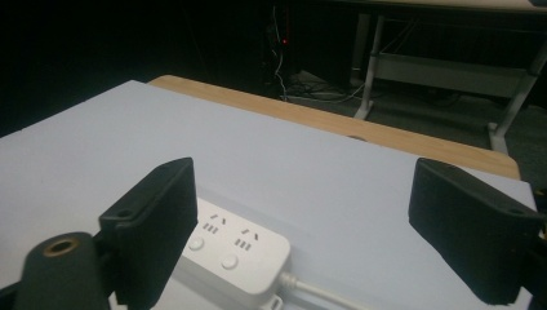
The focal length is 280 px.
The range from the camera to pixel (127, 142) is 483 mm.
Between pixel (328, 177) and the power strip at pixel (239, 248), the greater distance from the camera belongs to pixel (328, 177).
The camera is separated from pixel (94, 17) by 1106 mm.
From the viewpoint of this photo, pixel (214, 187) is 393 mm away.
For pixel (487, 74) versus pixel (383, 244), closer to the camera is pixel (383, 244).
Relative to the camera, pixel (545, 177) sits at a depth of 1422 mm.
Between the power strip at pixel (239, 248) and pixel (214, 187), the distance is 130 mm.
